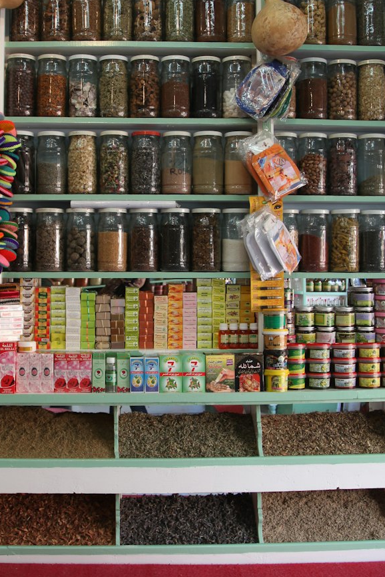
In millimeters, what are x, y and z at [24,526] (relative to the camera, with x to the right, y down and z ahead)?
(-604, 851, 2333)

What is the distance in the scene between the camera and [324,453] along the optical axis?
2.43 metres

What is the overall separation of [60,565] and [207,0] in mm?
2139

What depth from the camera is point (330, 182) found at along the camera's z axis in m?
2.57

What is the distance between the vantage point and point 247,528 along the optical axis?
94.5 inches

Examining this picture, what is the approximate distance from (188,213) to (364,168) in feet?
2.30

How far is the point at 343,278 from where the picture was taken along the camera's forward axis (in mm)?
2624

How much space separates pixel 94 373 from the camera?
2349 millimetres

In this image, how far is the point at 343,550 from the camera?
240 cm

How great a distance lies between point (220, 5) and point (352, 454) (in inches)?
68.9

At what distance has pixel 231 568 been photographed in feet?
7.61

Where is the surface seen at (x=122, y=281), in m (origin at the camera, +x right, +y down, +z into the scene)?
(-0.27, -0.03, 2.51)

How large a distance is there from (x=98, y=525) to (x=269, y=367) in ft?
2.75

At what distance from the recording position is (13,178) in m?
2.25

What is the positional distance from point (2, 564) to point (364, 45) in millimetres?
2334

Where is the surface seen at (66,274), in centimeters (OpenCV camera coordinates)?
(-47, -5, 241)

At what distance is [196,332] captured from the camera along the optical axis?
8.16ft

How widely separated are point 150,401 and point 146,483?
0.28m
